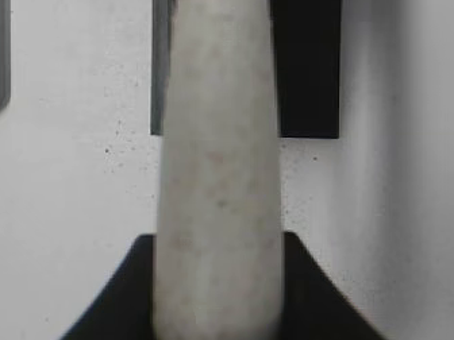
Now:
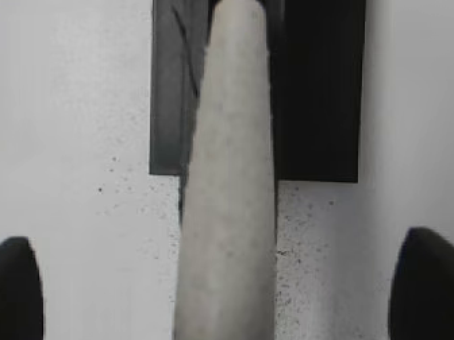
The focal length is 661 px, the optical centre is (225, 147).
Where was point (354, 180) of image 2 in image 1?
[335, 136]
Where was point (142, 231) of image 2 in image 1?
[145, 187]
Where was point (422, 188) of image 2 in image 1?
[396, 143]
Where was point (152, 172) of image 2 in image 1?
[153, 133]
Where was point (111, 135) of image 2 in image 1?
[116, 101]
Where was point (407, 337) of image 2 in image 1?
on the gripper
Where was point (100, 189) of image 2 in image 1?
[107, 150]
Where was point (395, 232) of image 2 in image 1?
[373, 184]
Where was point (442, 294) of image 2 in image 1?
on the gripper
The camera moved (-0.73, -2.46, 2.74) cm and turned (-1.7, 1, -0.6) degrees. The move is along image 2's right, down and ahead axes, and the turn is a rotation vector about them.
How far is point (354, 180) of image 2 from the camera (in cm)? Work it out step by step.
Match in image 1: (335, 136)
Lens distortion: small
With the camera's turn undone = (335, 136) rotated by (1.7, -1, 0.6) degrees = (323, 118)
Parallax in y = 118 − 180 = -62 px
Pixels from centre = 118 − 147 = -29 px
Depth = (focal length × move down − pixels from centre × move ahead) / parallax = (661 × (-2.46) − (-29) × 2.74) / (-62) = (-1626.06 − (-79.46)) / (-62) = -1546.6 / (-62) = 24.9 cm
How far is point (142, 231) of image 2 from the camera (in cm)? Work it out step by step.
Match in image 1: (145, 187)
Lens distortion: small
With the camera's turn undone = (145, 187) rotated by (1.7, -1, 0.6) degrees = (133, 167)
Parallax in y = 167 − 231 = -64 px
Pixels from centre = 167 − 147 = 20 px
Depth = (focal length × move down − pixels from centre × move ahead) / parallax = (661 × (-2.46) − 20 × 2.74) / (-64) = (-1626.06 − 54.8) / (-64) = -1680.86 / (-64) = 26.3 cm
